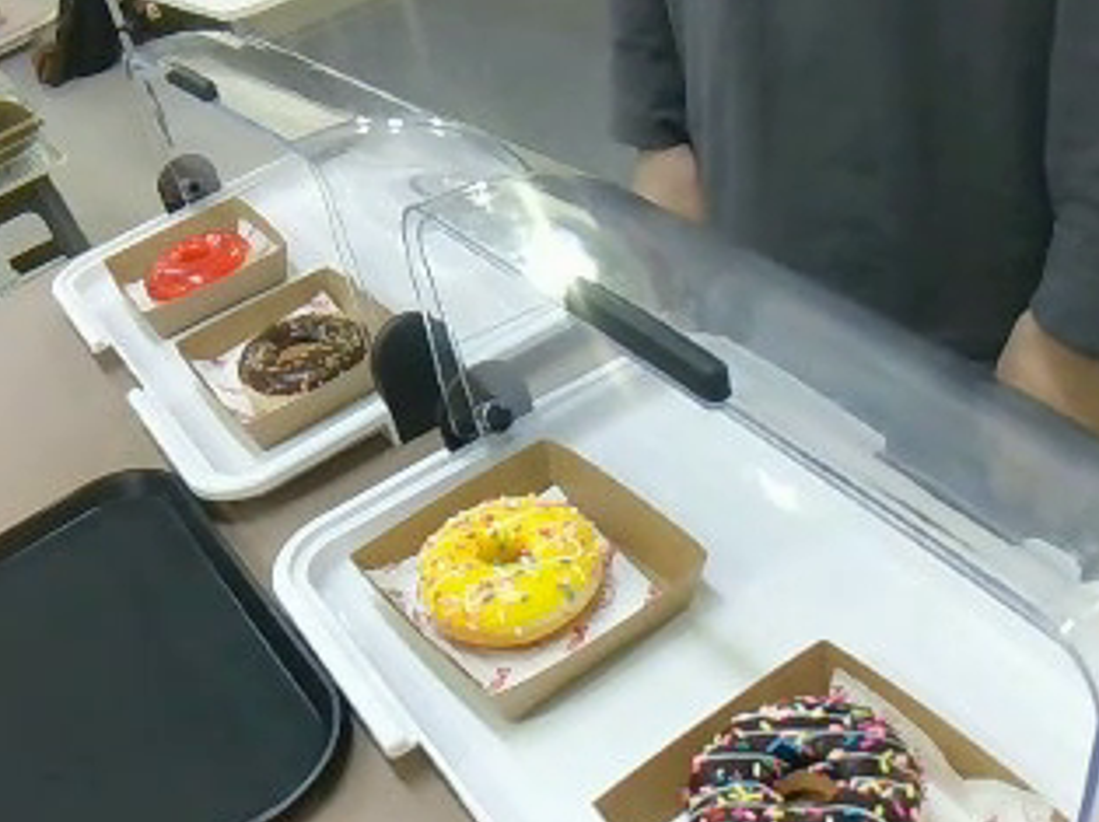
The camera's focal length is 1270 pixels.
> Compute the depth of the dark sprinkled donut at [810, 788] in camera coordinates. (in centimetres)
about 45.9 centimetres
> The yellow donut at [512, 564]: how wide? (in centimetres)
about 8.9 centimetres
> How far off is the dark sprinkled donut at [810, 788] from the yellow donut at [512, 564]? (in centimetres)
about 20.0 centimetres
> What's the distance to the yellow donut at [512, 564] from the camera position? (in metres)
about 0.604 metres
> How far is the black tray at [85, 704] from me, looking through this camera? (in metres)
about 0.654 metres
